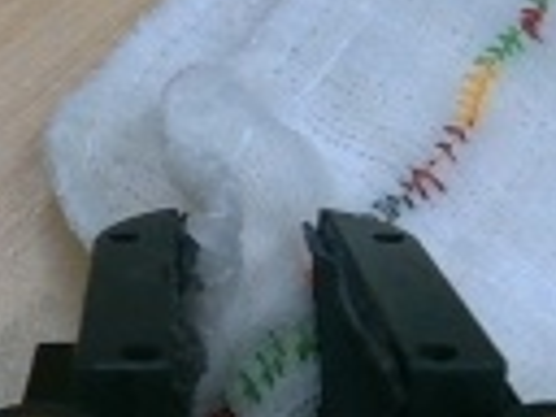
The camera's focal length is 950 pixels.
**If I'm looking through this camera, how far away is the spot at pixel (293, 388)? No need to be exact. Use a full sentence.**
The spot at pixel (293, 388) is at a depth of 92 millimetres.

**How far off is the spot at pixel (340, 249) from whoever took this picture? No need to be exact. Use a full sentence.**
Along the camera's viewing axis, the spot at pixel (340, 249) is 93 millimetres out.

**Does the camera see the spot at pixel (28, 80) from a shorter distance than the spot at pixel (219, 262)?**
No

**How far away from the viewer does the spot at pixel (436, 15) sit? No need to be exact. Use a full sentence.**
Along the camera's viewing axis, the spot at pixel (436, 15) is 131 millimetres out.

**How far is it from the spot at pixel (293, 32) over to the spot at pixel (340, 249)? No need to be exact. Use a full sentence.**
The distance from the spot at pixel (293, 32) to the spot at pixel (340, 249) is 42 millimetres.

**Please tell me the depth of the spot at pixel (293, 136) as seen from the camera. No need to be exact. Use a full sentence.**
The spot at pixel (293, 136) appears at a camera distance of 112 millimetres.

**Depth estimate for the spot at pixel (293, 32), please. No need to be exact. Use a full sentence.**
The spot at pixel (293, 32) has a depth from the camera of 125 millimetres.

